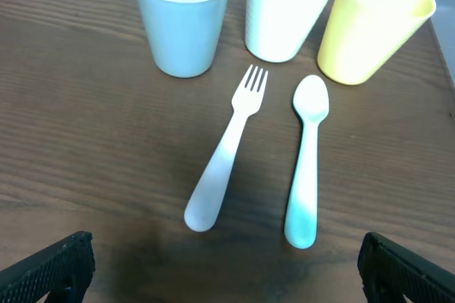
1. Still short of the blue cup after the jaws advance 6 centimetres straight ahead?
Yep
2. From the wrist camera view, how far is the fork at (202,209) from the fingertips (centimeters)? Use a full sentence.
The fork sits 10.0 centimetres from the gripper's fingertips.
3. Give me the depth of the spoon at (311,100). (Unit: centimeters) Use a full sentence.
The spoon lies at roughly 25.3 centimetres from the camera.
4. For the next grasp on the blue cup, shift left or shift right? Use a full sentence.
For alignment with the blue cup, the direction of travel is left.
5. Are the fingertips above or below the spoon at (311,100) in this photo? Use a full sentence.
The fingertips appear below the spoon at (311,100) in the photo.
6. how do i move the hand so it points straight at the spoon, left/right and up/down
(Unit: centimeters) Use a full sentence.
Lining the jaws up with the spoon requires a translation of 8.1 centimetres to the right and 0.0 centimetres up.
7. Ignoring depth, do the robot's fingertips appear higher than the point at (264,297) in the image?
Yep.
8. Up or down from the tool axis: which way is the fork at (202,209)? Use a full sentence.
To aim directly at the fork at (202,209), the end effector must shift, in its own frame, down.
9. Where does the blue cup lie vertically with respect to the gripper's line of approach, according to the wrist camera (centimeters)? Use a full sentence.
The up/down move of the end effector in its own frame that lines it up with the blue cup is 6.8 centimetres up.
